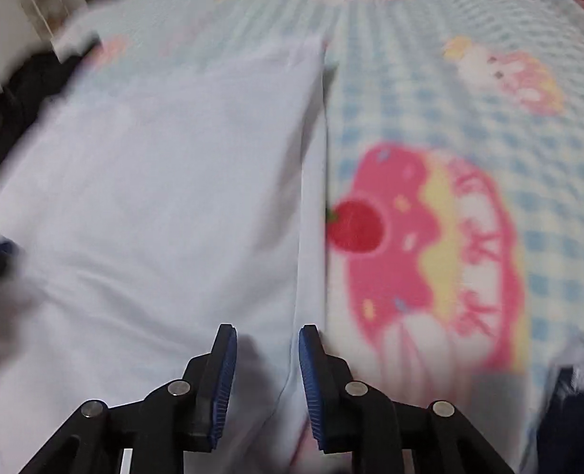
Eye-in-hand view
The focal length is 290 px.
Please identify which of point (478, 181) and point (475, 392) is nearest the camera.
point (475, 392)

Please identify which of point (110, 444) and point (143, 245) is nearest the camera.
point (110, 444)

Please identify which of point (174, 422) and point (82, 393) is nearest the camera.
point (174, 422)

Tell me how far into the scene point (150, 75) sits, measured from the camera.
27.7 centimeters

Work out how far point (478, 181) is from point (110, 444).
21.2 centimeters

